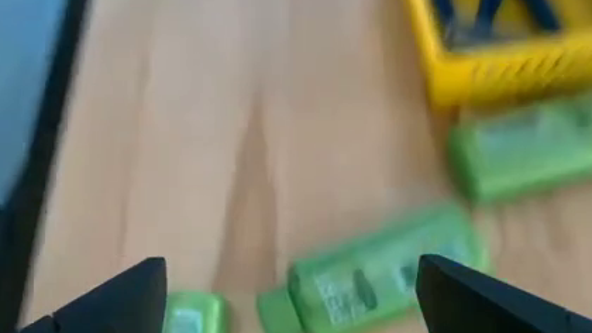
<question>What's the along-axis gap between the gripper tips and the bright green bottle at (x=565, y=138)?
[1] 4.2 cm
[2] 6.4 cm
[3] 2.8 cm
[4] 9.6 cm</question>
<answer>4</answer>
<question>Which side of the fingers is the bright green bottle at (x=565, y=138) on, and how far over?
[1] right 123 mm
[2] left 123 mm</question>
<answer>1</answer>
